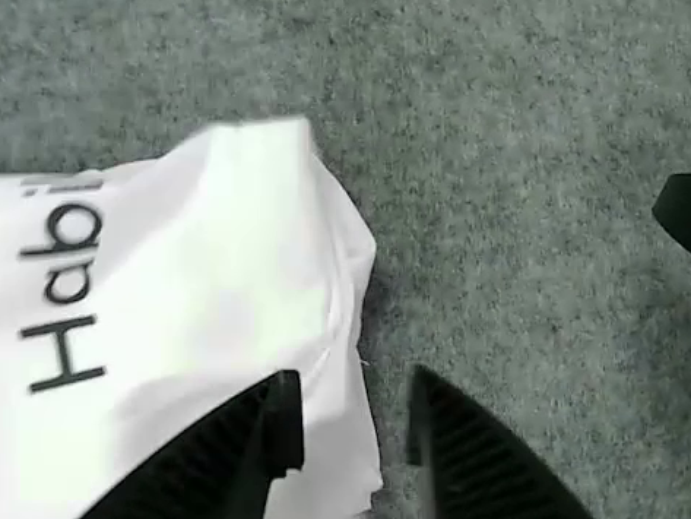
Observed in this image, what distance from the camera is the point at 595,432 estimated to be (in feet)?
0.808

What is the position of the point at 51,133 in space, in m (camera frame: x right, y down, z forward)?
(-0.089, -0.038, 0.202)

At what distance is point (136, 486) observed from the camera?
0.311ft

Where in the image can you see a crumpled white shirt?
(174, 306)

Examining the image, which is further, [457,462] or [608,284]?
[608,284]

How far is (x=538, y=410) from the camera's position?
0.785 ft

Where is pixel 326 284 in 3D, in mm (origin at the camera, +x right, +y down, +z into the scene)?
(-6, 7, 198)

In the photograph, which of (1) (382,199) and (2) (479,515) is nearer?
(2) (479,515)

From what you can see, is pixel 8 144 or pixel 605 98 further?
pixel 605 98

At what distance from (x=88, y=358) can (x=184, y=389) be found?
0.027 metres

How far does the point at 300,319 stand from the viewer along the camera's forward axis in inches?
7.67

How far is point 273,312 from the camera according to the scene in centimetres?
19.4

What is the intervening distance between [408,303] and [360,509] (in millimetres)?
69

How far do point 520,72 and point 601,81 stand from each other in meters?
0.039

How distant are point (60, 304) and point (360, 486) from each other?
104 mm

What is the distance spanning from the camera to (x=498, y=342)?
0.239 metres

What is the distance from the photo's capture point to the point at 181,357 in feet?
0.609

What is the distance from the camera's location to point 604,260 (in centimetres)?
26.5
